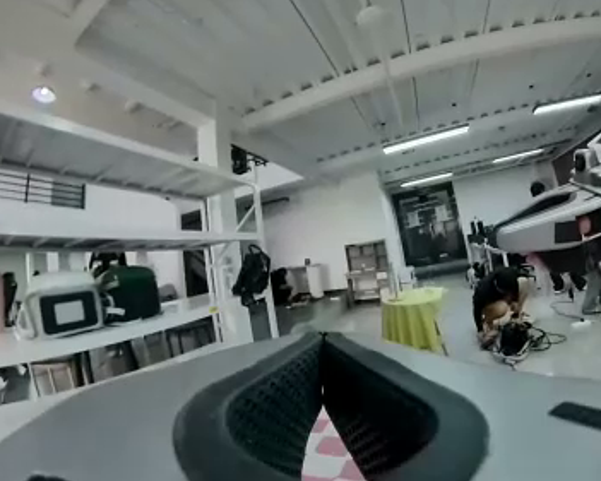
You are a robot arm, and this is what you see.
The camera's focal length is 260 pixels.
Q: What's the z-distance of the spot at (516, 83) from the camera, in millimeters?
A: 2363 millimeters
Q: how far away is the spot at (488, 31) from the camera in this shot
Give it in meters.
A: 1.575 meters
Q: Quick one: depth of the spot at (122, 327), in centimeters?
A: 100.0 centimeters
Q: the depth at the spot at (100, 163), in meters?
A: 1.211 meters
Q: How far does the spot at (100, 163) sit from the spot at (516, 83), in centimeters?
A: 446.2 centimeters
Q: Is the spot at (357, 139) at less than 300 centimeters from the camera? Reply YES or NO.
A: NO
